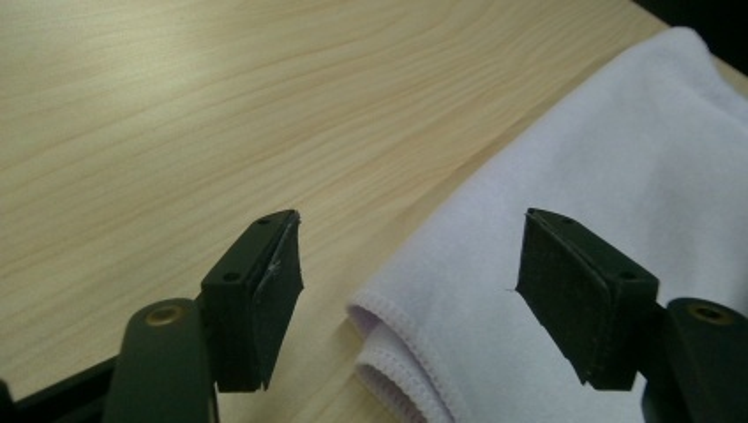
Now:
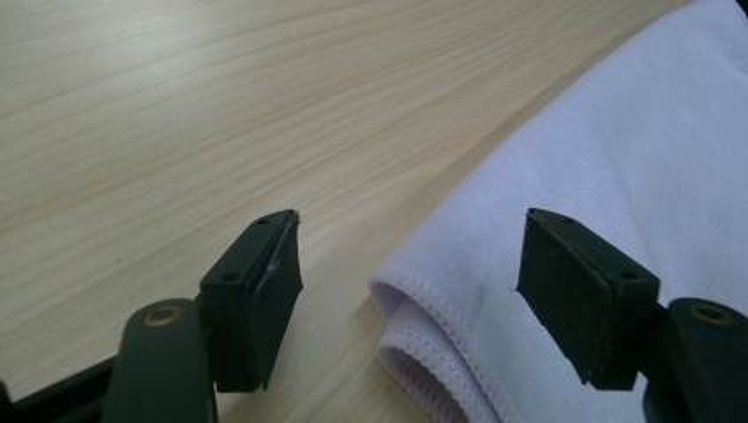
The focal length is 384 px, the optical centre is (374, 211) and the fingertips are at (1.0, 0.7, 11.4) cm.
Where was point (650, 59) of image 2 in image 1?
[615, 89]
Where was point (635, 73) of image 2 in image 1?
[602, 103]
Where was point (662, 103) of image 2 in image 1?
[629, 130]
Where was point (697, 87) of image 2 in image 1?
[663, 114]
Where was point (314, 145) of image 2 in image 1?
[302, 181]
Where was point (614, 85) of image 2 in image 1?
[583, 115]
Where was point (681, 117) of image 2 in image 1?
[648, 143]
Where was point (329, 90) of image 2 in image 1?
[315, 128]
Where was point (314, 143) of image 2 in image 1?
[302, 179]
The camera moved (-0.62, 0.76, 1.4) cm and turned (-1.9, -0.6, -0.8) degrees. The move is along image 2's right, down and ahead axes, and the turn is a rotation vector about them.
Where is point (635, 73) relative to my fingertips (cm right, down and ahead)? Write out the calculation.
Same point in image 1: (602, 103)
Lens distortion: small
Corrected for the turn = (602, 103) rotated by (1.9, 0.6, 0.8) degrees = (611, 92)
Disparity in x = 611 - 635 = -24 px
Pixels from centre = 611 - 374 = 237 px
Depth = (focal length * move right - pixels from centre * move ahead) / disparity = (384 * (-0.62) - 237 * 1.4) / (-24) = (-238.08 - 331.8) / (-24) = -569.88 / (-24) = 23.7 cm
Right of the camera: about 16.3 cm
Down from the camera: about -8.7 cm
From the fingertips = (right, down, depth) - fingertips = (16.3, -8.7, 23.7) - (1.0, 0.7, 11.4) = (15.3, -9.4, 12.3) cm
Would the fingertips close on that exact spot? no
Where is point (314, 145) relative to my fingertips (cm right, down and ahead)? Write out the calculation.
Same point in image 1: (302, 181)
Lens distortion: small
Corrected for the turn = (302, 181) rotated by (1.9, 0.6, 0.8) degrees = (306, 167)
Disparity in y = 167 - 145 = 22 px
Pixels from centre = 167 - 211 = -44 px
Depth = (focal length * move down - pixels from centre * move ahead) / disparity = (384 * 0.76 - (-44) * 1.4) / 22 = (291.84 - (-61.6)) / 22 = 353.44 / 22 = 16.1 cm
Right of the camera = (x - centre x) * depth / focal length = (314 - 374) * 16.1 / 384 = -2.5 cm
Down from the camera = (y - centre y) * depth / focal length = (145 - 211) * 16.1 / 384 = -2.8 cm
From the fingertips = (right, down, depth) - fingertips = (-2.5, -2.8, 16.1) - (1.0, 0.7, 11.4) = (-3.5, -3.5, 4.7) cm
Would the fingertips close on that exact spot? no
